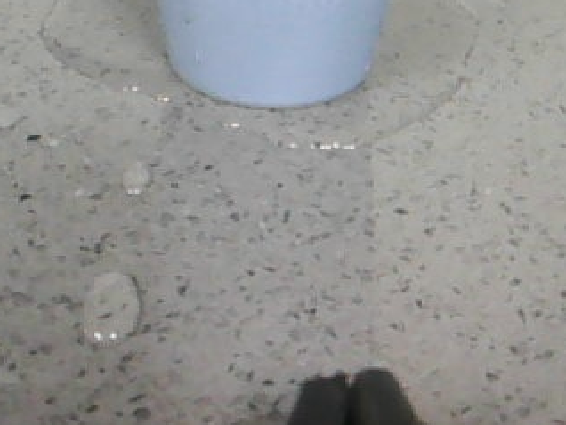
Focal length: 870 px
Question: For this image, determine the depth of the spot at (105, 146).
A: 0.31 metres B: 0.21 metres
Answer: B

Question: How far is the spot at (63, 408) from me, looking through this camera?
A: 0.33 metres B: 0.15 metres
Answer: B

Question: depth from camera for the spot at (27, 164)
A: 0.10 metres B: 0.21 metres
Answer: B

